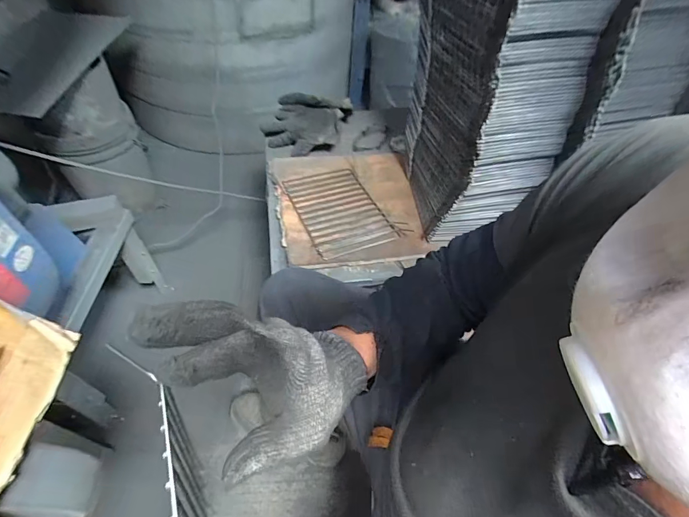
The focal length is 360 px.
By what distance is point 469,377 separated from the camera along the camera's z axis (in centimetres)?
32.8

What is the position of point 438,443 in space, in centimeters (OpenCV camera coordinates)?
(8.7, 17.1, 33.1)

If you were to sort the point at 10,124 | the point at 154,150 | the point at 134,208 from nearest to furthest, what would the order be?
the point at 10,124
the point at 134,208
the point at 154,150

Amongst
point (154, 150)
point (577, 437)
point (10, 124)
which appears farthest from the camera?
point (154, 150)

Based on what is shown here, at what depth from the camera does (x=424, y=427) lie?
0.35 m

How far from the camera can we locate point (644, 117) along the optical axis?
0.67 m

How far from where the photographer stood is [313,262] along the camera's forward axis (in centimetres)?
73.2

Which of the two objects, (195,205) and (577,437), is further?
(195,205)

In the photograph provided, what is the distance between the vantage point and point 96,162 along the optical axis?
1.23 m

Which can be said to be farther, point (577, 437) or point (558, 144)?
point (558, 144)

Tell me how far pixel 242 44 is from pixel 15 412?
55.65 inches

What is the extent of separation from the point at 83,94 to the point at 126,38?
526mm

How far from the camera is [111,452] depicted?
0.87 meters

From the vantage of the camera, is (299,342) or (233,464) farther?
(299,342)

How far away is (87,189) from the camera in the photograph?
1.32 metres

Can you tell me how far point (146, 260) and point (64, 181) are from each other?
519 mm

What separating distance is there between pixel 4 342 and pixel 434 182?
2.382ft

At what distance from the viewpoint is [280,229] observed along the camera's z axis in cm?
78.6

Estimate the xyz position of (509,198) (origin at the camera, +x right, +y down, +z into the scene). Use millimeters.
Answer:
(343, -125, 742)

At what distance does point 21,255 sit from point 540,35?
2.834 feet

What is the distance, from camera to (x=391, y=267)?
76.0cm

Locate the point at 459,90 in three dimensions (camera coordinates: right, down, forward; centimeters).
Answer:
(21.8, -31.8, 67.7)

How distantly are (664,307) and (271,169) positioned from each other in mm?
903
